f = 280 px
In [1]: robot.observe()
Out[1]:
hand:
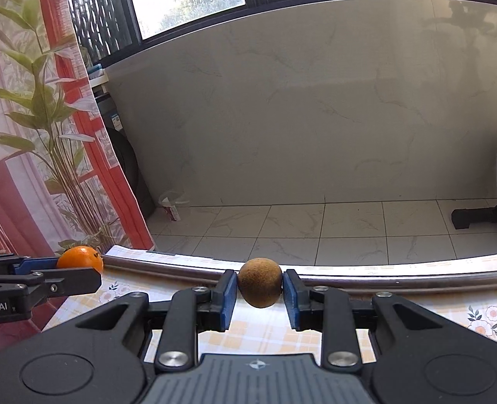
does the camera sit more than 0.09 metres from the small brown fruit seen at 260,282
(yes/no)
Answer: Yes
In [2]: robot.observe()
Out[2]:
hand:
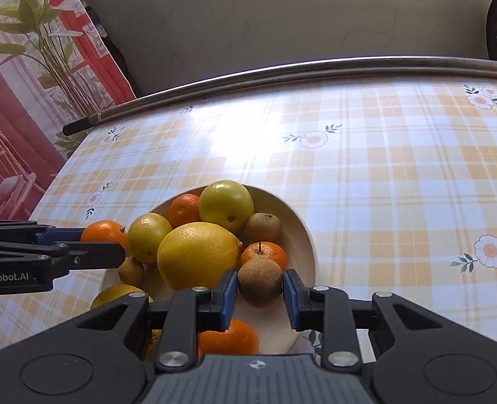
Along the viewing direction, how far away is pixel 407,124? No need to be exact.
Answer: 0.3 metres.
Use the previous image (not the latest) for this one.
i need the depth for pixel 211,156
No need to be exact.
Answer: Approximately 1.5 metres.
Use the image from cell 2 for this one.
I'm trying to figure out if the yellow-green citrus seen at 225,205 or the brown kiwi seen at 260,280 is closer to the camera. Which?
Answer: I'd say the brown kiwi.
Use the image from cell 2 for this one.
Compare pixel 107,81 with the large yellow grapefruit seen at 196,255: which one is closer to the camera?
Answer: The large yellow grapefruit seen at 196,255 is the nearer one.
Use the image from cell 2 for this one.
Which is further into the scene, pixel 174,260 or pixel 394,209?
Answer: My answer is pixel 394,209.
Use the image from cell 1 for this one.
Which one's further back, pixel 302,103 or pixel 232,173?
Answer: Pixel 232,173.
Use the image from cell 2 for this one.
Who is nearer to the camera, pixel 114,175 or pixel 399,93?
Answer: pixel 399,93
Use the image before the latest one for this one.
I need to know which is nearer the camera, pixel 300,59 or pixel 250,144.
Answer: Pixel 300,59 is closest.
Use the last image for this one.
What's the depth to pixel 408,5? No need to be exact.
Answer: 0.9 metres or so.
